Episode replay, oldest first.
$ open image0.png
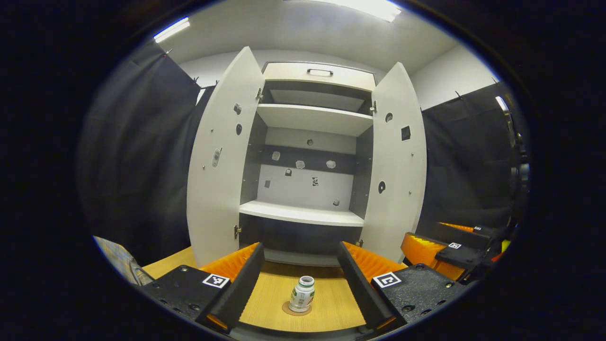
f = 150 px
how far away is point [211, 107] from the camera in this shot ~262 millimeters
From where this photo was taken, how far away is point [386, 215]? ~349 millimeters
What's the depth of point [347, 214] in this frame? ~627 millimeters
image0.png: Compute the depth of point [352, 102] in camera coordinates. ~657 millimeters
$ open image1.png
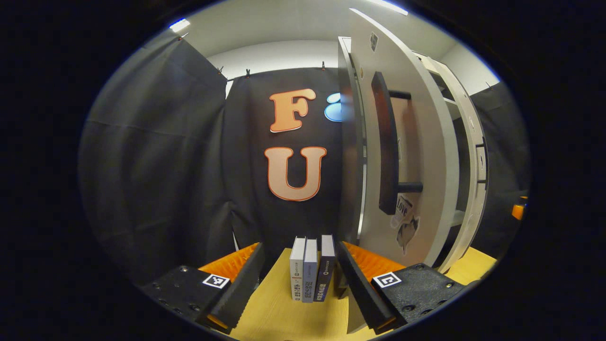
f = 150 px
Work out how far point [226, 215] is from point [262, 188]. ~271 millimeters
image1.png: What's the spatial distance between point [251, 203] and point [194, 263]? ~524 millimeters
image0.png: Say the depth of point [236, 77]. ~315 millimeters
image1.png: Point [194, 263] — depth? ~471 millimeters
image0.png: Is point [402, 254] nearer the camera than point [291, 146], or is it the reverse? point [402, 254]
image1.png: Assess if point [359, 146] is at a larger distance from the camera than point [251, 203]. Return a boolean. false
